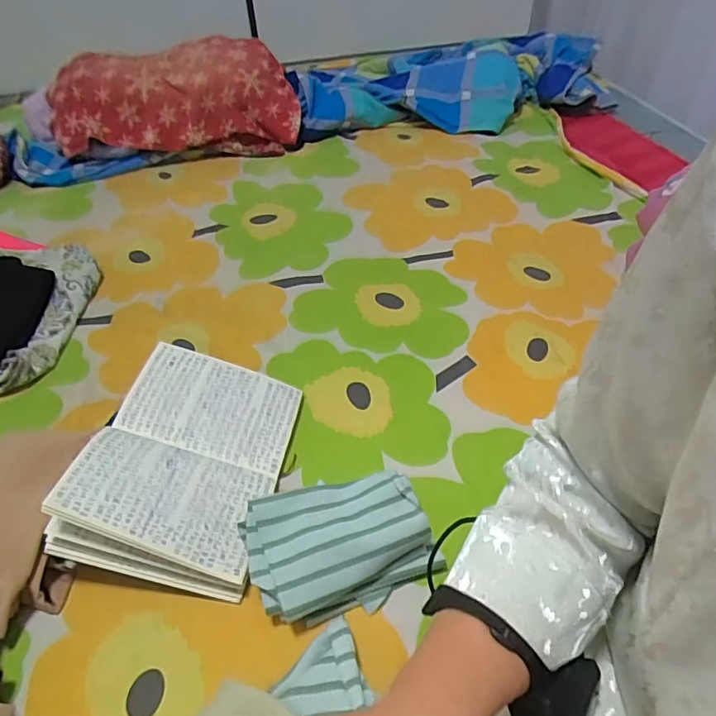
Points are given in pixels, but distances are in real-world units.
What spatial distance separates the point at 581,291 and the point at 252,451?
607 mm

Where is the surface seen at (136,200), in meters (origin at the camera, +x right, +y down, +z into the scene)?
(-0.506, -0.359, 1.158)

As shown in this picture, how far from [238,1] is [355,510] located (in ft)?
7.038

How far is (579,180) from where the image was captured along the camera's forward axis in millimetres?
1134

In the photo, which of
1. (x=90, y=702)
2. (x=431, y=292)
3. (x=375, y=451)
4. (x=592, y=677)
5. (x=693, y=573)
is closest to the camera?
(x=693, y=573)

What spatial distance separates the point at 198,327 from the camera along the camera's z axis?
84.4cm

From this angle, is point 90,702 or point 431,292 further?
point 431,292

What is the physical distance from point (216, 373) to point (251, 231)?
0.485 metres

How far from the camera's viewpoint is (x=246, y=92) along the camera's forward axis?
122.6 centimetres

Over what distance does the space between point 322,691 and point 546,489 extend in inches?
11.72

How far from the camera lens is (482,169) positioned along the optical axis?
1.181 m

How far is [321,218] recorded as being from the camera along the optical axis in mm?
1036

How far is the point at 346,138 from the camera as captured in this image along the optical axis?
1.344 m

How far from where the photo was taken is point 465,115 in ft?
4.359

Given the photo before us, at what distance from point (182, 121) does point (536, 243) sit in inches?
35.48

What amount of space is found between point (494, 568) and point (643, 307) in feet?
0.515

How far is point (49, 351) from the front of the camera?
78.5 centimetres

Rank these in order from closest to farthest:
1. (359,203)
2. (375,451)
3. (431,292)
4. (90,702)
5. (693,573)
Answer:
(693,573), (90,702), (375,451), (431,292), (359,203)

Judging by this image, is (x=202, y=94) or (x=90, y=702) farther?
(x=202, y=94)

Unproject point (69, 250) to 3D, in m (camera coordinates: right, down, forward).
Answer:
(-0.516, -0.193, 0.909)

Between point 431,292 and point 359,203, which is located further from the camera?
point 359,203

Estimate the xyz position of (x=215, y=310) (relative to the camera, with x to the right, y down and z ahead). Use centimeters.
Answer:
(-24.3, -8.1, 86.5)

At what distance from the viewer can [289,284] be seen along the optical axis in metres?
0.908
